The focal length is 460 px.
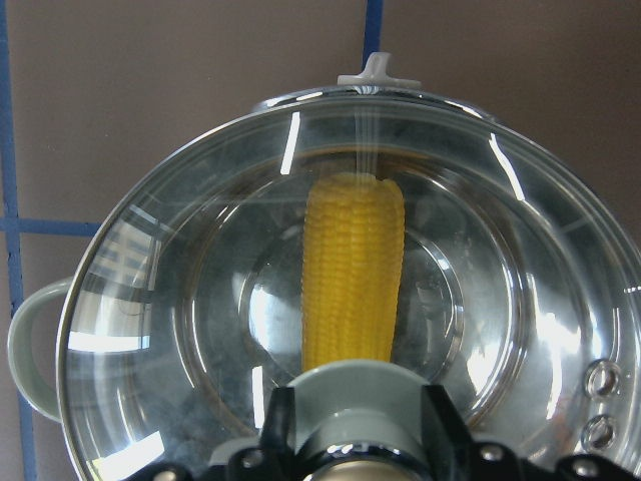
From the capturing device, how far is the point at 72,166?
0.310 meters

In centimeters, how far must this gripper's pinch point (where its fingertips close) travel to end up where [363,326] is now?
6.6

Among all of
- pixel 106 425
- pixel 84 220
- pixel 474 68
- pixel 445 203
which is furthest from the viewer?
pixel 84 220

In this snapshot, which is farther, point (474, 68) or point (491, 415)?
point (474, 68)

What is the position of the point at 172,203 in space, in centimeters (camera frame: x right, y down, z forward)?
(-6.2, -1.3, 18.6)

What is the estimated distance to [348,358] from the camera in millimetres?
225

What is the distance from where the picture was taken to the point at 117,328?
0.200 meters

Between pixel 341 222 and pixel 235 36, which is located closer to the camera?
pixel 341 222

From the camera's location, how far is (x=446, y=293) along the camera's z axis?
0.285 metres

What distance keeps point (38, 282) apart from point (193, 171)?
21.8 cm

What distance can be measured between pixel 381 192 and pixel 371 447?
11.8 cm

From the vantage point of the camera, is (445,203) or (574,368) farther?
(445,203)

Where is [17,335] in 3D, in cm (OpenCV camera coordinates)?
(-13.8, 4.4, 20.6)

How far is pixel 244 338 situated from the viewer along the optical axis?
28.2 cm

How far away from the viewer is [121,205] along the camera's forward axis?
175 mm

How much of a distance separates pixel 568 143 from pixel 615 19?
0.254 ft

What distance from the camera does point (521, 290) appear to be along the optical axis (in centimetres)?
24.4

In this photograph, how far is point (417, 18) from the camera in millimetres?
284

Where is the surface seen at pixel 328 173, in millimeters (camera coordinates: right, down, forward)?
(1, -29, 213)

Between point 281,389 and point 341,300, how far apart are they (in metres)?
0.080

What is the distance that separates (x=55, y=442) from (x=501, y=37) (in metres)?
0.427

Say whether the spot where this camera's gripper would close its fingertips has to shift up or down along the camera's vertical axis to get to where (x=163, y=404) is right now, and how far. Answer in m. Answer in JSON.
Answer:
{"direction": "down", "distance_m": 0.023}

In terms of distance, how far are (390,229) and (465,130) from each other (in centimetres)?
6.0

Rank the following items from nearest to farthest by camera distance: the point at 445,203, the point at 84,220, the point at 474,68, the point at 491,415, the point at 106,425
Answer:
the point at 106,425 → the point at 445,203 → the point at 491,415 → the point at 474,68 → the point at 84,220

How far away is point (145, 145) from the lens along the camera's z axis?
305 mm

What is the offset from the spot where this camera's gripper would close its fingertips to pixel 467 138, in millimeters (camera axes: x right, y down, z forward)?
(44, -99, 21)

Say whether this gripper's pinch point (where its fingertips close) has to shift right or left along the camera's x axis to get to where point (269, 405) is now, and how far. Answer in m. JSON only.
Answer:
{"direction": "left", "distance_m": 0.028}
